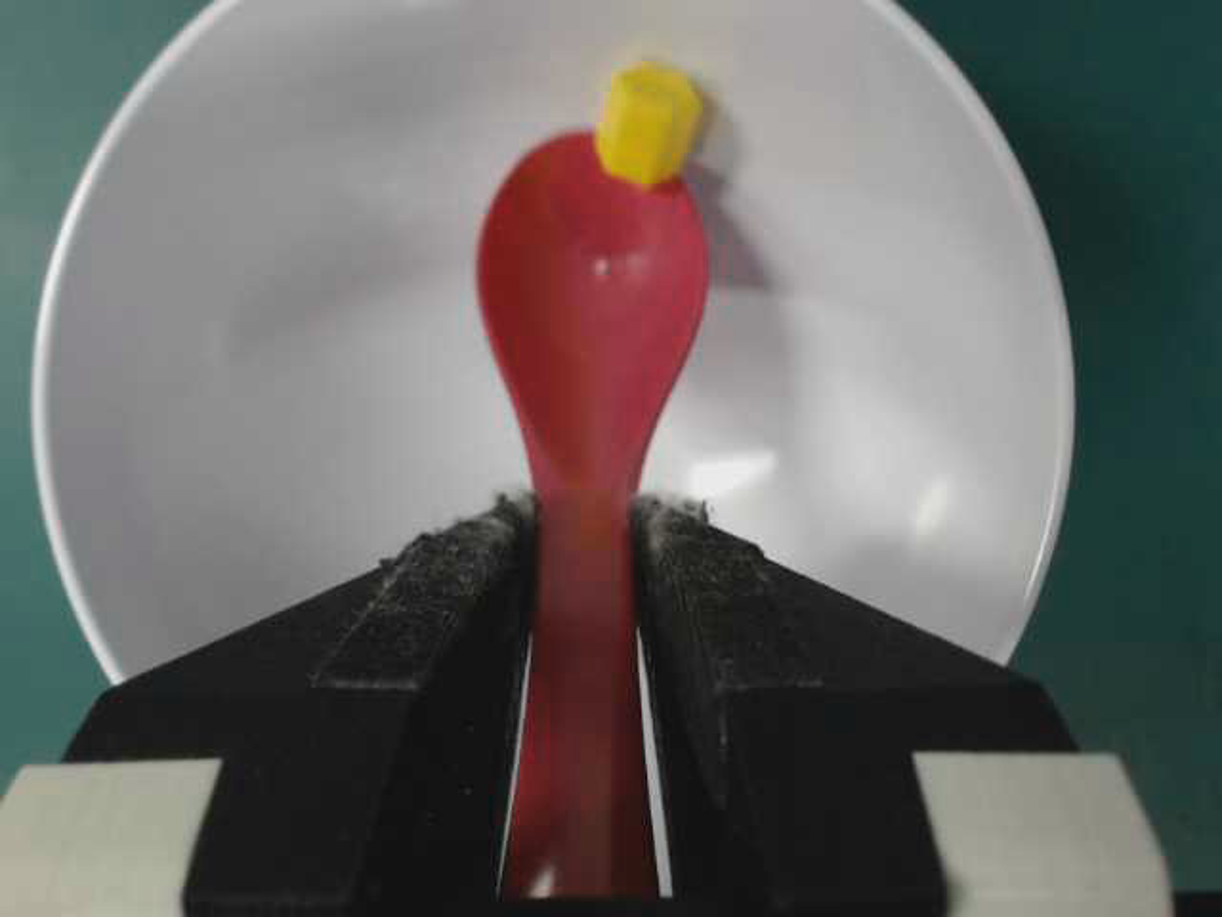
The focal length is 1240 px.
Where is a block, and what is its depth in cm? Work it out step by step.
Position in the image: (650, 125)
Edges: (634, 181), (667, 66)
Size in the image = √((667 − 634)² + (181 − 66)²) = 120 px
Real size ≈ 2.0 cm
Depth = focal length × real size / size in the image = 1240 × 2.0 / 120 = 20.7 cm
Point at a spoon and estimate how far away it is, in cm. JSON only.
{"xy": [594, 325], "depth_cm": 18.0}
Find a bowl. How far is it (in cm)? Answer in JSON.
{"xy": [289, 383], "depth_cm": 22.5}
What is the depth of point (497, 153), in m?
0.226
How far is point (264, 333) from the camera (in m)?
0.219
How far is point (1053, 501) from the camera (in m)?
0.175
